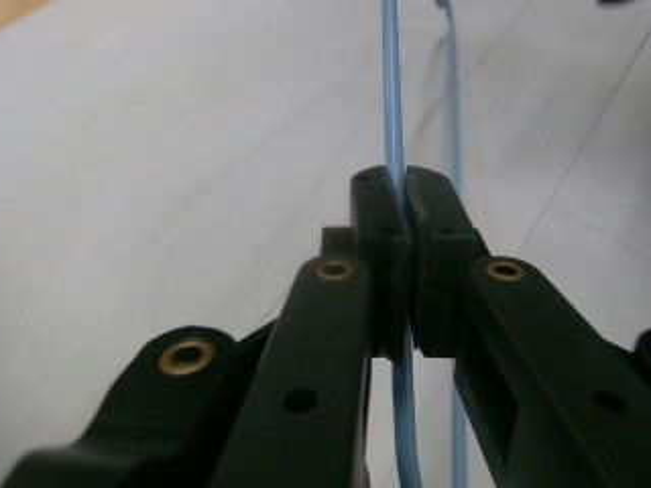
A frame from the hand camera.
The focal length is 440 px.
Please verify whether the lens is less than 130 mm from the point at <466, 45>.
No.
If I'm looking through this camera, how far away is the point at <247, 198>?
Approximately 265 mm.
What's the range from the camera to the point at <188, 62>?
Approximately 321 mm.
